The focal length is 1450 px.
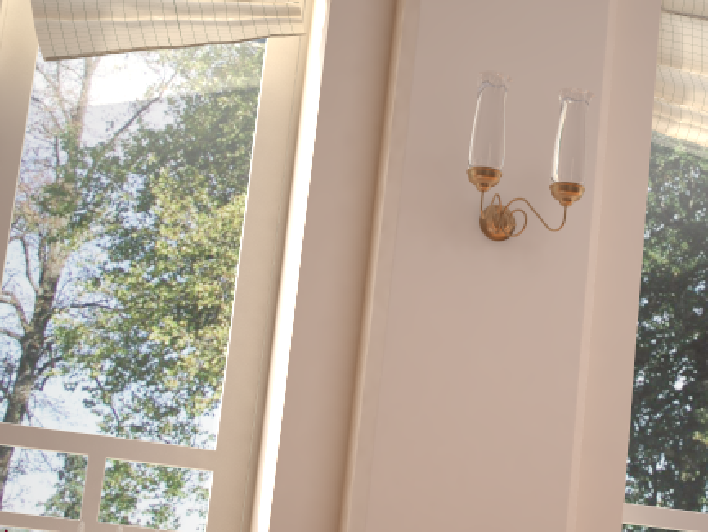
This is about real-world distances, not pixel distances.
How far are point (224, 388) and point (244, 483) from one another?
0.90 ft

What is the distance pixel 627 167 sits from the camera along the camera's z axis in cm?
413

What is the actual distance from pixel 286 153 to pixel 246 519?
1075 millimetres

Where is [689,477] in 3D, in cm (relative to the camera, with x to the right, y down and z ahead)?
(102, 64, 435)

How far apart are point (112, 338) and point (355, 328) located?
712mm

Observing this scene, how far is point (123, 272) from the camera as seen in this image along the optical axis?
162 inches

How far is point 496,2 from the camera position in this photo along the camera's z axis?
398 cm

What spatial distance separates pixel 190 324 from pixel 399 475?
84 centimetres

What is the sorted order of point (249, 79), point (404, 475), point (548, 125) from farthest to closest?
point (249, 79), point (548, 125), point (404, 475)

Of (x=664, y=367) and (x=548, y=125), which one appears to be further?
(x=664, y=367)

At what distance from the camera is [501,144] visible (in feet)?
11.9

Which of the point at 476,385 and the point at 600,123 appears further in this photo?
the point at 600,123

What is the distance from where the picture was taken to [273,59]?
14.3 ft

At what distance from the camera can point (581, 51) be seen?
401cm

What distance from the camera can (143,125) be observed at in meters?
4.22

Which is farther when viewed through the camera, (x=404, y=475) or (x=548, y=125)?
(x=548, y=125)

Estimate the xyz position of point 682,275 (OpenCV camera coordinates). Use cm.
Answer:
(102, 3, 449)

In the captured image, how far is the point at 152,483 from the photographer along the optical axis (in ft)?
13.1

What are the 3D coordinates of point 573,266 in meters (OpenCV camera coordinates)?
(0.59, 0.00, 3.86)

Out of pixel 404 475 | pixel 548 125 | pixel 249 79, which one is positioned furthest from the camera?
pixel 249 79

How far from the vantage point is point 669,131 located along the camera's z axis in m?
4.53

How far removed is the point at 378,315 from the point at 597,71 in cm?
94

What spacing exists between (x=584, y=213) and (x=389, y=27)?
2.46ft
